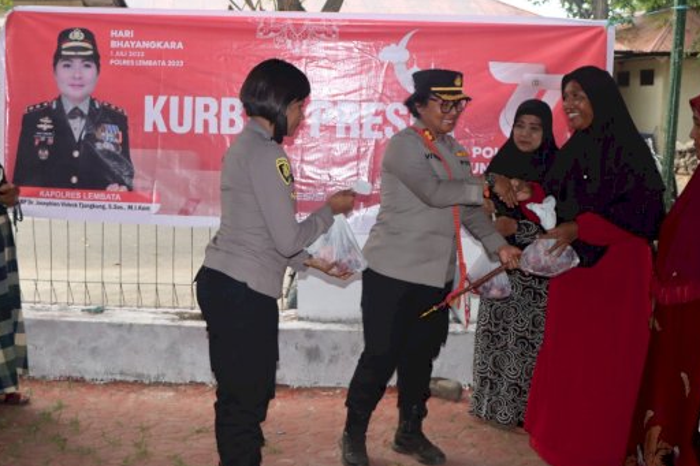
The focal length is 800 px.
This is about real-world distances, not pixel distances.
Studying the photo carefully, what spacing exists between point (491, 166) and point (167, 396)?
2.40 meters

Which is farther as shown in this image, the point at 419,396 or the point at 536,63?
the point at 536,63

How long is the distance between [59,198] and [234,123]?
1.23m

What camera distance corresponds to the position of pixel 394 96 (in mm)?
5092

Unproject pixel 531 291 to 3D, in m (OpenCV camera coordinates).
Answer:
(0.96, 0.31, 4.38)

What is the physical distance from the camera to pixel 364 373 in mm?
3883

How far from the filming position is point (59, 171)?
16.3 feet

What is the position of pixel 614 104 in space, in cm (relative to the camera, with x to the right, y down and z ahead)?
(122, -60, 376)

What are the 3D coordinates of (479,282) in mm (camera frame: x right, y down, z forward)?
(618, 234, 3915)

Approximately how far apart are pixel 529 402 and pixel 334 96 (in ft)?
7.16

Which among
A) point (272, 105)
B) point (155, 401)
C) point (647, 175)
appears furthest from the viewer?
point (155, 401)

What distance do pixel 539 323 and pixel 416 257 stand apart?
41.5 inches

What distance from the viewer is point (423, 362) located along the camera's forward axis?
4.03 meters

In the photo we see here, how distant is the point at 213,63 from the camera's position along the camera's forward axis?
4946 mm

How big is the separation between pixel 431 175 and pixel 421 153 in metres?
0.11

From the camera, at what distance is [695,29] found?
72.7 ft

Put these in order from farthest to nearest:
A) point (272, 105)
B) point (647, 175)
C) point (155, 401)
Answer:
point (155, 401) > point (647, 175) > point (272, 105)

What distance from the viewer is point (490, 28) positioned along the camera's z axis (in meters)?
5.02

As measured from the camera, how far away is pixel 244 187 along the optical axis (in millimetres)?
2938

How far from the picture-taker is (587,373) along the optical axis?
155 inches

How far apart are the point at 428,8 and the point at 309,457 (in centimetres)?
2126

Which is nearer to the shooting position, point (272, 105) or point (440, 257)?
point (272, 105)
